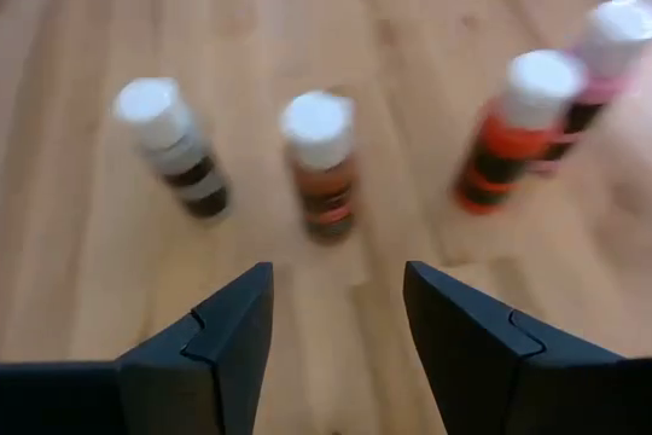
1. Looking at a see-through print of this image from behind, is the paint bottle located at (152,110) to the right or left of the pink-bodied bottle located at (628,24)?
A) right
B) left
A
2. Cropping in from just one edge, from which edge, bottom or top, would the pink-bodied bottle located at (628,24) survive longer than the paint bottle located at (152,110)?
A) top
B) bottom
B
3. If I crop the image to keep only what lies left of the gripper, will the paint bottle located at (152,110) still be in the crop?
A) yes
B) no
A
4. In a left-right flipped copy of this image, is the gripper to the right or left of the pink-bodied bottle located at (628,24)?
A) left
B) right
B
